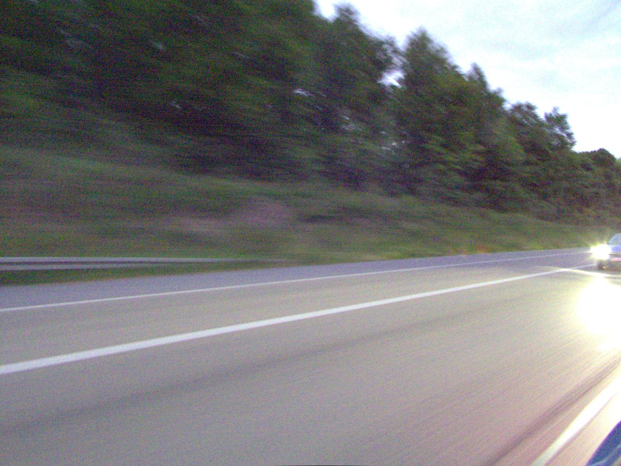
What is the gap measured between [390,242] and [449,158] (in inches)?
689

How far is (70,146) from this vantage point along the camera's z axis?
18148 millimetres

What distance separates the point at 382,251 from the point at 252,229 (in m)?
6.63

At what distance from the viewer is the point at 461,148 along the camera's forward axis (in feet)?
121

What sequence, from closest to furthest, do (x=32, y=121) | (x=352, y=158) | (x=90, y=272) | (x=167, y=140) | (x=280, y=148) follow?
(x=90, y=272) < (x=32, y=121) < (x=167, y=140) < (x=280, y=148) < (x=352, y=158)

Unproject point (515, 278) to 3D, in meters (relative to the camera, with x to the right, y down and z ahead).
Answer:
(6.24, 1.32, 11.53)

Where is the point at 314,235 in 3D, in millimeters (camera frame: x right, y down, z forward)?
(215, 100, 18380)

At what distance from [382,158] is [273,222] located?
16798mm

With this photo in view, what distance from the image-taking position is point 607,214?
198 feet

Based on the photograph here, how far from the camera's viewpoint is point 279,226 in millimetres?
17787

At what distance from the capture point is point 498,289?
9.39 m

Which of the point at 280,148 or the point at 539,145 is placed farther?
the point at 539,145

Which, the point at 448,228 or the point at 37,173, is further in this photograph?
the point at 448,228

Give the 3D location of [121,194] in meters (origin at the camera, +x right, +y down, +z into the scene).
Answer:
(-6.87, -1.35, 14.27)

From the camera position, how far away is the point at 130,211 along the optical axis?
14.2 meters

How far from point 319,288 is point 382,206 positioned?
47.8 ft

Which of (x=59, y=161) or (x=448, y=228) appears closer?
(x=59, y=161)

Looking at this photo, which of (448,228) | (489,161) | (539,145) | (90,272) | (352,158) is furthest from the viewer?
(539,145)

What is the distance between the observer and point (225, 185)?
18.3 meters

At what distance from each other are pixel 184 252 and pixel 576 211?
62.3 metres

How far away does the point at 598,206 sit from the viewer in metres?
63.0

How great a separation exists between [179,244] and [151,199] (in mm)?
2205

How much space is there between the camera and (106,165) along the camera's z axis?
52.6ft
